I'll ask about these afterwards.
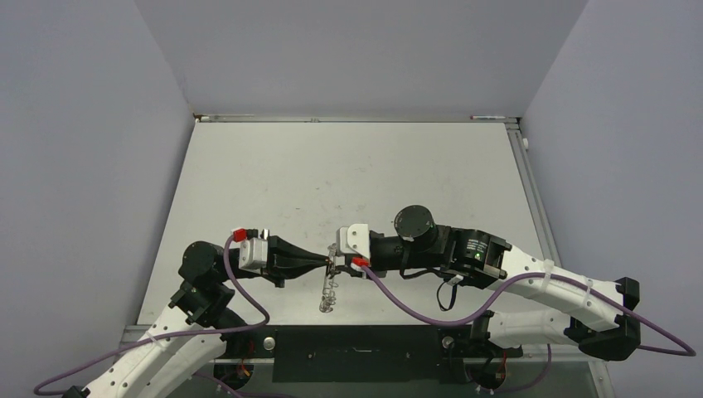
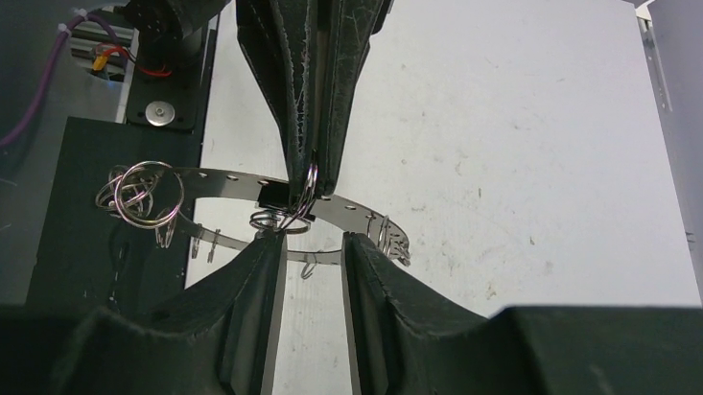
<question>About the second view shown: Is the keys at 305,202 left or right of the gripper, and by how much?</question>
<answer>0.2 cm to the left</answer>
